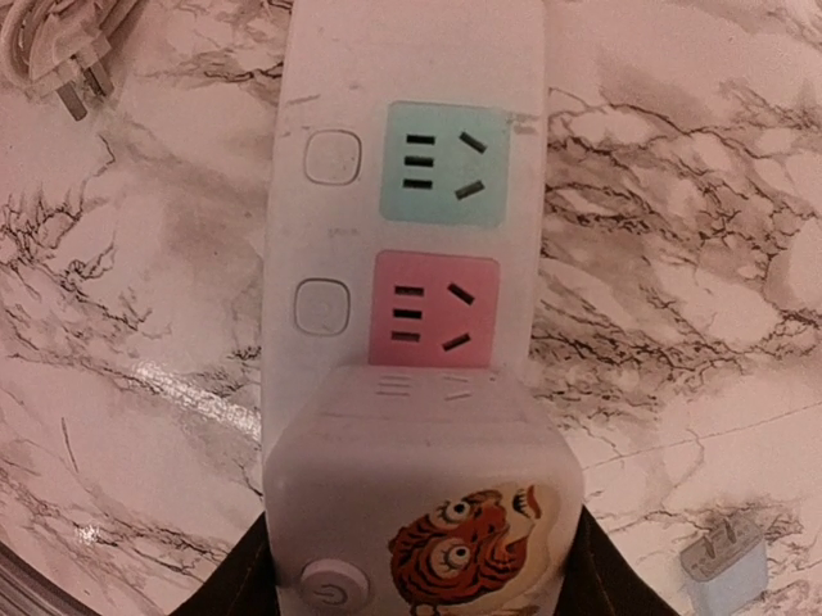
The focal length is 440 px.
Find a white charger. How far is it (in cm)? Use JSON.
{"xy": [424, 487], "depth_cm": 6.6}
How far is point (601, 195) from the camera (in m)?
0.145
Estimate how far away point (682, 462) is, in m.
0.157
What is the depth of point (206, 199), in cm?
14.9
